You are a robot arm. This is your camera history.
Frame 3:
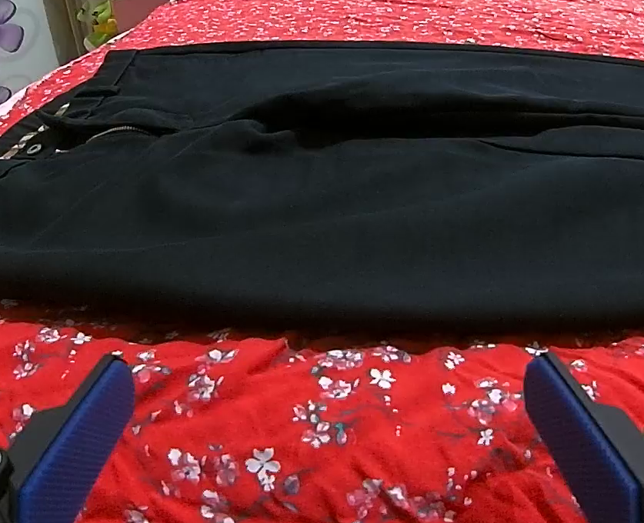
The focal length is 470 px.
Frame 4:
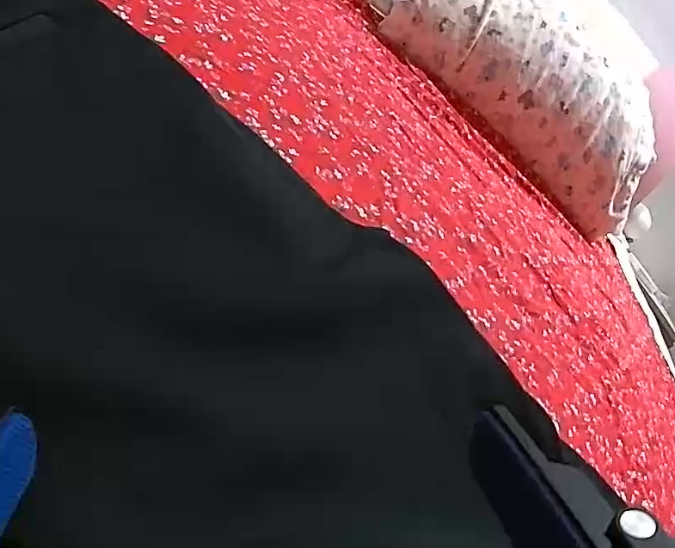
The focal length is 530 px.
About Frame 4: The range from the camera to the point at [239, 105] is 35.9cm.
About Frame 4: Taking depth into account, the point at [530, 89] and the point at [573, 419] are 79.2cm apart.
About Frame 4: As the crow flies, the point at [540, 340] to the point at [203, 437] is 41.9cm.
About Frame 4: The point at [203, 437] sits 14.9cm from the camera.
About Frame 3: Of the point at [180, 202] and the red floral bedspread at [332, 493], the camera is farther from the point at [180, 202].
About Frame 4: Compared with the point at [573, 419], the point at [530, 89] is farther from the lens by 58.1cm.
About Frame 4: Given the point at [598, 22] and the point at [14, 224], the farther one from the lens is the point at [598, 22].
